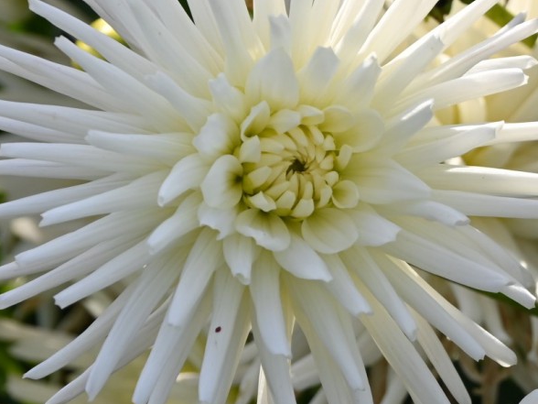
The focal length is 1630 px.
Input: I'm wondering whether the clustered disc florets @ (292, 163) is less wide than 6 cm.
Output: Yes
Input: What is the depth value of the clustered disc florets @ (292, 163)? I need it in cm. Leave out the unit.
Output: 30.8
